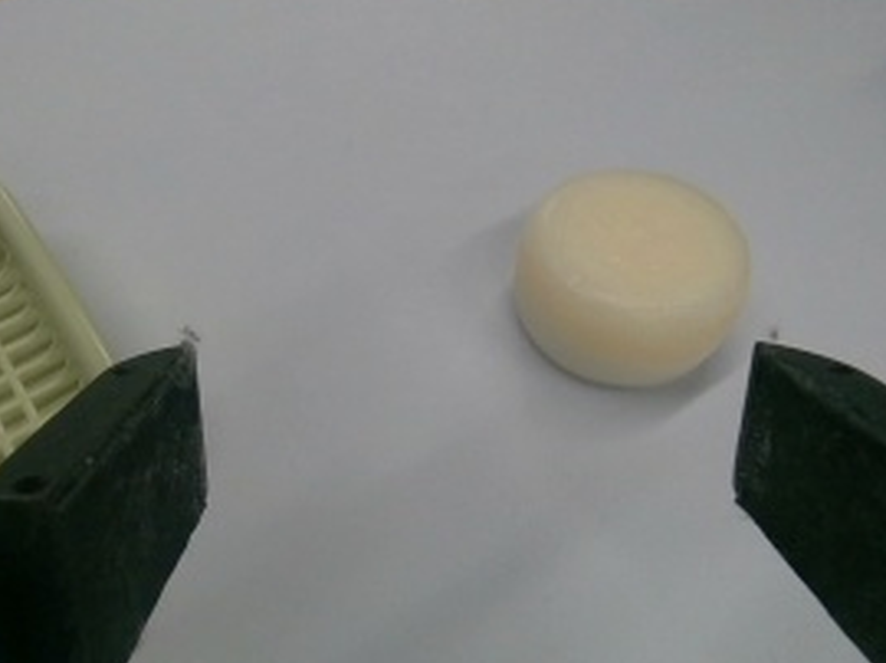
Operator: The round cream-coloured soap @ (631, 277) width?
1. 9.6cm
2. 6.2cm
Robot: 2
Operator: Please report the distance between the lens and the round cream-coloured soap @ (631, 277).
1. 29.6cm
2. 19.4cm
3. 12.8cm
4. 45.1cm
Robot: 2
